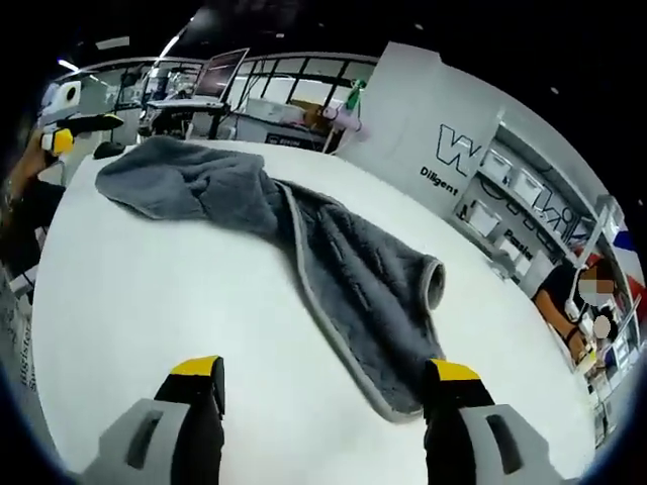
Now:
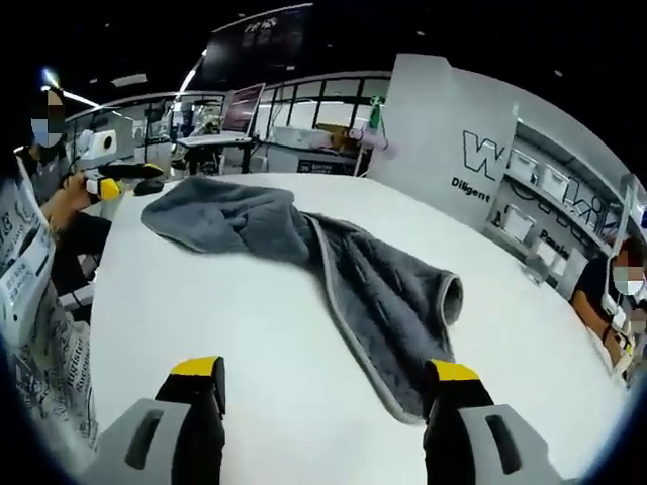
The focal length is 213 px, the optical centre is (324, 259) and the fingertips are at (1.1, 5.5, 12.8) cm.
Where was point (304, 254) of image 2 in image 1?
[272, 225]
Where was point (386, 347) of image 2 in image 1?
[367, 335]
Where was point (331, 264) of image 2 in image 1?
[303, 238]
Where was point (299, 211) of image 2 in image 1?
[270, 177]
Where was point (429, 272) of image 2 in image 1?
[411, 255]
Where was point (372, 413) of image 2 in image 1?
[356, 409]
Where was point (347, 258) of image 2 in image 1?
[321, 232]
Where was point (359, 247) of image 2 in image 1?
[335, 221]
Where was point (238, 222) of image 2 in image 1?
[198, 185]
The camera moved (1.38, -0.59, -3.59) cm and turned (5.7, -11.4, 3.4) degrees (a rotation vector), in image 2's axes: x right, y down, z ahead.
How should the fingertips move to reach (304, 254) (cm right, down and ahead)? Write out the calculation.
Match in image 1: (272, 225)
Lens distortion: too large to triangulate
Estimated depth: about 28.4 cm
Right of the camera = (x - centre x) * depth / focal length = (304 - 324) * 28.4 / 213 = -2.7 cm
Down from the camera = (y - centre y) * depth / focal length = (254 - 259) * 28.4 / 213 = -0.7 cm
Offset = (right, down, depth) - fingertips = (-2.7, -0.7, 28.4) - (1.1, 5.5, 12.8) = (-3.8, -6.2, 15.6) cm
Between the fingers? no
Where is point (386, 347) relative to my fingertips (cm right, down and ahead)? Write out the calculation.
Match in image 1: (367, 335)
Lens distortion: too large to triangulate
Estimated depth: about 19.2 cm
Right of the camera: about 6.1 cm
Down from the camera: about 8.7 cm
Offset = (right, down, depth) - fingertips = (6.1, 8.7, 19.2) - (1.1, 5.5, 12.8) = (5.0, 3.2, 6.4) cm
Between the fingers? no
